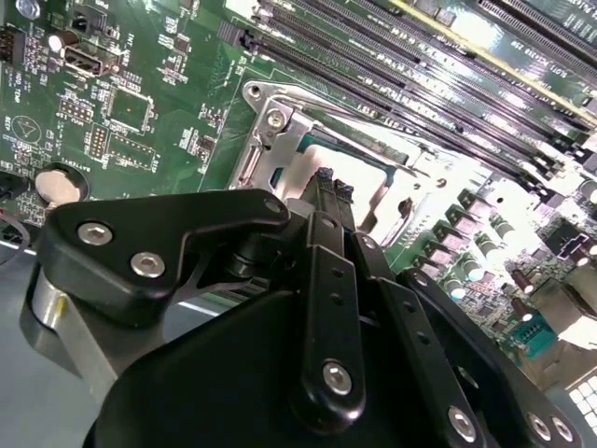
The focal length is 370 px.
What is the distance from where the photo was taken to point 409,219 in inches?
6.84

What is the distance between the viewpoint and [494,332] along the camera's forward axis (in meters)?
0.225

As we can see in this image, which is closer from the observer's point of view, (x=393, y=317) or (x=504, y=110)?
(x=393, y=317)

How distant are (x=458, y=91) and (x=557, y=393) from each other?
0.568 ft

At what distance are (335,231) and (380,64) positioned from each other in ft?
0.236

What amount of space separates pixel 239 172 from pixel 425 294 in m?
0.095

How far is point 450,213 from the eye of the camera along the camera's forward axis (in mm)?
181

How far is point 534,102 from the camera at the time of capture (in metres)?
0.150

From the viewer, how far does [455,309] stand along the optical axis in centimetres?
11.0

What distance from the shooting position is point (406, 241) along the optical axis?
0.190m

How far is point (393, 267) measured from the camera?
19.9 cm

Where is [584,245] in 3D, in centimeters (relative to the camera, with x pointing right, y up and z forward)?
(14.1, -1.1, 18.0)

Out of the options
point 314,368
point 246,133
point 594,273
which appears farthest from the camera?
point 594,273

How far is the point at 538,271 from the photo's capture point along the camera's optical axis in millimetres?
198

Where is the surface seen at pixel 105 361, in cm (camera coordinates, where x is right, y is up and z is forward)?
(-3.3, -2.4, 6.3)

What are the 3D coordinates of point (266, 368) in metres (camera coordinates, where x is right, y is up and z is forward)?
(-0.006, -0.026, 0.067)

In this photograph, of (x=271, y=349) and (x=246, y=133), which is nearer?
(x=271, y=349)

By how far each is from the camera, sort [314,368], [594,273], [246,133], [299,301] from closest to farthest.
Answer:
[314,368], [299,301], [246,133], [594,273]

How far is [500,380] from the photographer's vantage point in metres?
0.087

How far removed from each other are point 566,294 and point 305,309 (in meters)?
0.181

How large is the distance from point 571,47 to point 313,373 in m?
0.151

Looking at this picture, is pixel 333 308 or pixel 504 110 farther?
pixel 504 110

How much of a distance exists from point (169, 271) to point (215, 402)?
1.06 inches
